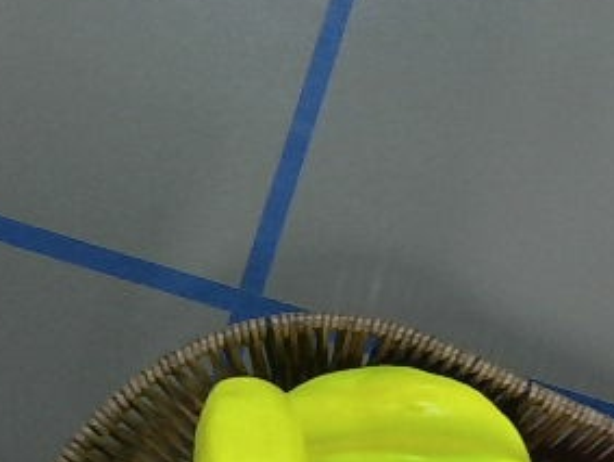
Depth-wise, which is further back, pixel (328, 441) or pixel (122, 137)?
I'd go with pixel (122, 137).

Camera distance of pixel (70, 246)? Roughly is fine.
I'd say 418 mm.

how far away is pixel (77, 31) from the camera in this shot
Roughly is fine.
The camera is 427 mm from pixel (77, 31).

How far away does pixel (452, 185) sit from the point where this was shot? Roughly is fine.
I'd estimate 434 mm.

For this image, determine the depth of pixel (109, 439). Roughly is fine.
Approximately 382 mm.

Please report the distance between the lens and pixel (254, 96). Roughly is fine.
Estimated at 431 mm.

Estimate the distance that separates pixel (452, 185) and pixel (122, 137). Roughly is fine.
About 143 mm.

